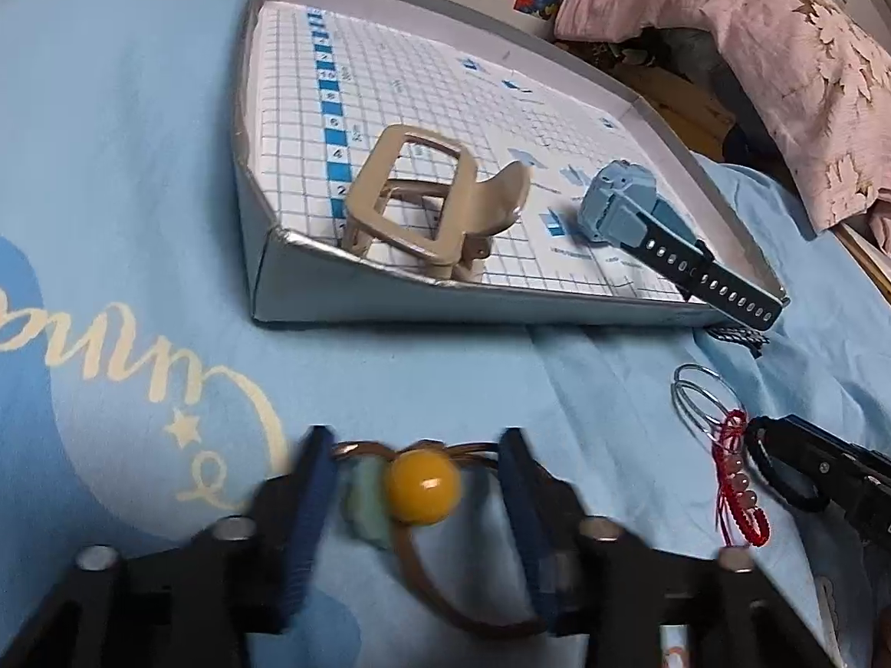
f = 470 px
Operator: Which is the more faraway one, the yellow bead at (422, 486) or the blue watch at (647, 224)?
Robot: I'd go with the blue watch.
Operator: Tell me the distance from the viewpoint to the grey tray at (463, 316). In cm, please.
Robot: I'd estimate 15.1 cm.
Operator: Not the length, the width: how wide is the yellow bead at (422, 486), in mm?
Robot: 18 mm, roughly.
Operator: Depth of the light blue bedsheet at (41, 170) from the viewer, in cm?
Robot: The camera is 10.6 cm from the light blue bedsheet at (41, 170).
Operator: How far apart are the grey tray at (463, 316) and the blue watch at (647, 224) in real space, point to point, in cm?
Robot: I'd say 10.4 cm.
